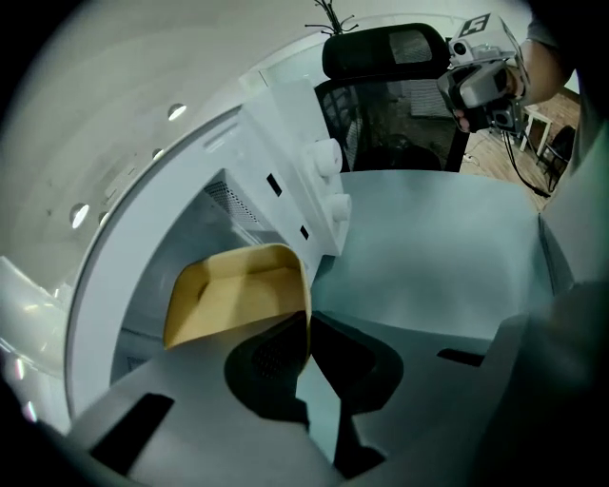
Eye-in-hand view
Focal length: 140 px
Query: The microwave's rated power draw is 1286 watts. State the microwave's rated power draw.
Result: 1286 watts
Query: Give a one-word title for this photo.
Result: Microwave
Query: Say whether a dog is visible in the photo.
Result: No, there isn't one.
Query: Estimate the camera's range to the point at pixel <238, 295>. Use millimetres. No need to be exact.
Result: Around 151 mm
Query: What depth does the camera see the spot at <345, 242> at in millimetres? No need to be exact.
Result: Around 282 mm
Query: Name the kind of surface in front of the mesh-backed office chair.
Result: A pale, smooth tabletop
